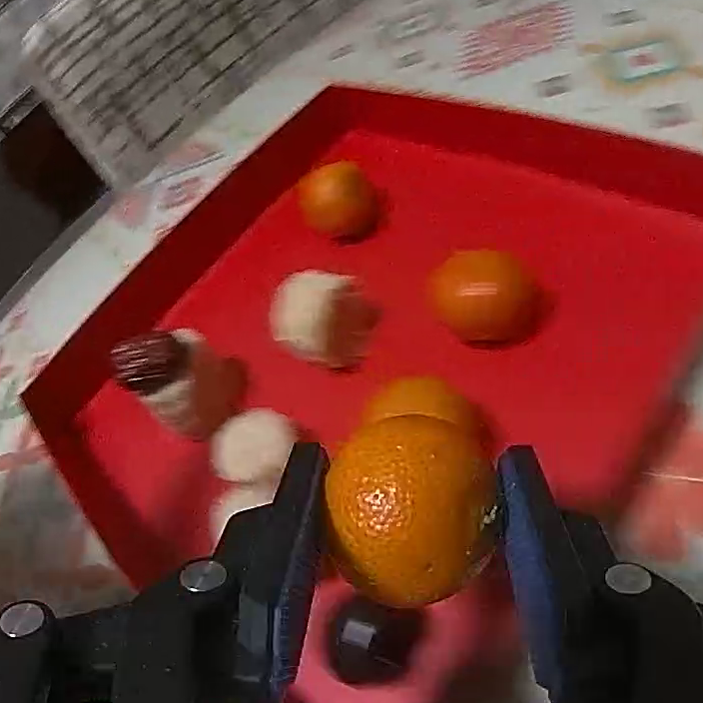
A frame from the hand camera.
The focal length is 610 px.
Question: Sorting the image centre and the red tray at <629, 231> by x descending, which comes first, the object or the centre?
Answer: The object.

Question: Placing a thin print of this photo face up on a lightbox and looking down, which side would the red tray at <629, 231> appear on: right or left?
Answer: Right.

